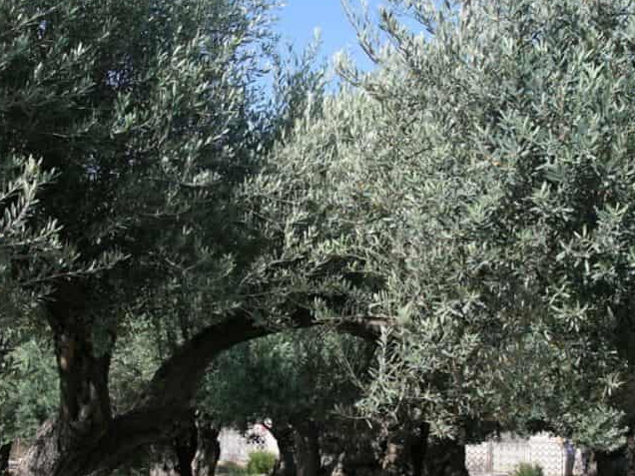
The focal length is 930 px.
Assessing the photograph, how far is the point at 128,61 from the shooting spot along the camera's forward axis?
7034 mm

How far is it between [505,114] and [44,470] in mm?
4755

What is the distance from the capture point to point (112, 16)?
6878mm

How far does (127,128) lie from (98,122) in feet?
0.73

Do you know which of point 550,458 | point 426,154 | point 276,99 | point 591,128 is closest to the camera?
point 591,128

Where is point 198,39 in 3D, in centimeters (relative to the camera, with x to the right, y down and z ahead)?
(-90, -150, 700)

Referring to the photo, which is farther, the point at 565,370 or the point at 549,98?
the point at 565,370

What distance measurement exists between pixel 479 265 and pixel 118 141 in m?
2.70

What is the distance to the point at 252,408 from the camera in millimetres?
17519

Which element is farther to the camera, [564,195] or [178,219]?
[178,219]

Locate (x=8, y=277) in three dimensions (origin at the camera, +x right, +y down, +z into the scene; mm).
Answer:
(-1922, 248, 5722)

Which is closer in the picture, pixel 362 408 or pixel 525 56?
pixel 525 56

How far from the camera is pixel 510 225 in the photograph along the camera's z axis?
5.75m

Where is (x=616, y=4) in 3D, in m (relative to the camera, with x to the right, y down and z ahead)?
(1.91, -1.50, 6.03)

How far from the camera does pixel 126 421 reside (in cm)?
808

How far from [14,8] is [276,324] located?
3025 mm

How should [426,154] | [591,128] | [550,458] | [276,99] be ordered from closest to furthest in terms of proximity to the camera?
[591,128] < [426,154] < [276,99] < [550,458]

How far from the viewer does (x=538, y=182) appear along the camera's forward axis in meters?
5.67

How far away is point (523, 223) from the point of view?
5733mm

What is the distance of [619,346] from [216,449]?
83.1 ft

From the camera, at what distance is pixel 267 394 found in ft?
55.6

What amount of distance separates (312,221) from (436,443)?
264 inches

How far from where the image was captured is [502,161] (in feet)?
18.6
